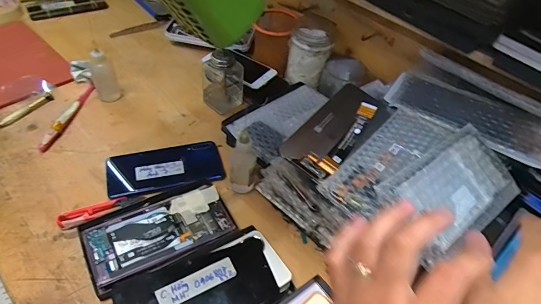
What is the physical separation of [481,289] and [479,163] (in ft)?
0.532

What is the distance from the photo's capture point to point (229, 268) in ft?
1.293

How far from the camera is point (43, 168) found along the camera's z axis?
0.474m

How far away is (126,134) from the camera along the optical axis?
1.775 feet

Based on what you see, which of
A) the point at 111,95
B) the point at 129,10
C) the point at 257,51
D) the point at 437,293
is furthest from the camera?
the point at 129,10

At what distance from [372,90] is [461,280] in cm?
27.7

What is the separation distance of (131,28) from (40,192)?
420mm

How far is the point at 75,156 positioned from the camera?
1.636 ft

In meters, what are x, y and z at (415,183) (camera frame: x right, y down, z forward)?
(0.133, 0.029, 0.327)

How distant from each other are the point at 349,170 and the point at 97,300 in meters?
0.295

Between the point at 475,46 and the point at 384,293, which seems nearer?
the point at 384,293

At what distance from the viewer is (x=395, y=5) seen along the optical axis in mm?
445

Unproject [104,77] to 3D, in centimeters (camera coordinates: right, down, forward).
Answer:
(-27.2, -12.2, 57.7)

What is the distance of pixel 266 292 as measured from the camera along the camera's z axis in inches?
15.16

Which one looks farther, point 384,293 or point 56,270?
point 56,270

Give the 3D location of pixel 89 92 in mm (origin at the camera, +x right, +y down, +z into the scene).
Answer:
(-297, -98, 580)

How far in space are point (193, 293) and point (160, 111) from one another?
12.51 inches

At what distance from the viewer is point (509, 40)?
37.8 centimetres

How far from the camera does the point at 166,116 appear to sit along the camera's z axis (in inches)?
22.85

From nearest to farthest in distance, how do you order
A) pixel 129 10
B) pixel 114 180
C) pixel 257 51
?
pixel 114 180 → pixel 257 51 → pixel 129 10

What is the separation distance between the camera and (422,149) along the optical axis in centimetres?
37.5

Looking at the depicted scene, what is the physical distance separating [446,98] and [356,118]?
0.436ft

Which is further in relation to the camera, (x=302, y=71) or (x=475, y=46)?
(x=302, y=71)
